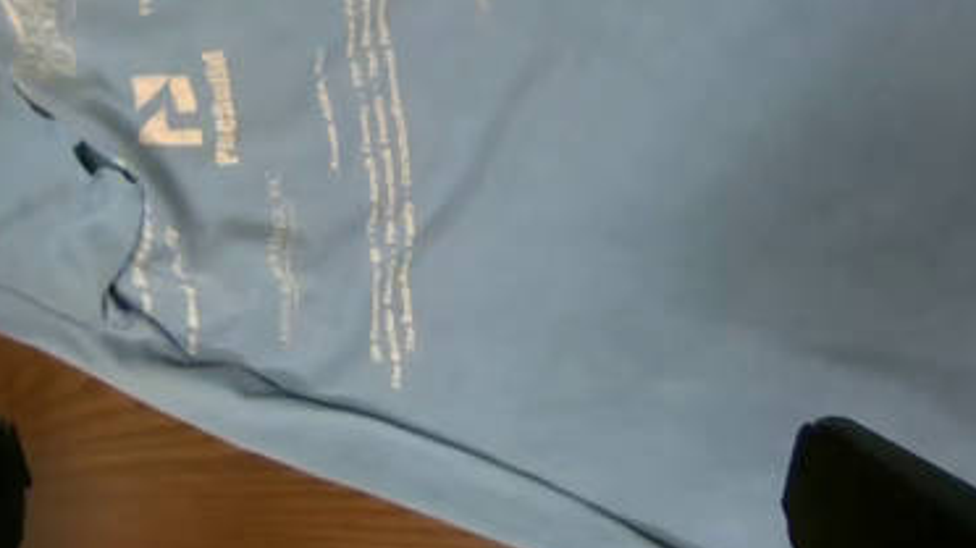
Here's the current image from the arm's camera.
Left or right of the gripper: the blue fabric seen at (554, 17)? Pretty sure it's right.
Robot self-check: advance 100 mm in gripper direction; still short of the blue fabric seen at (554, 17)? Yes
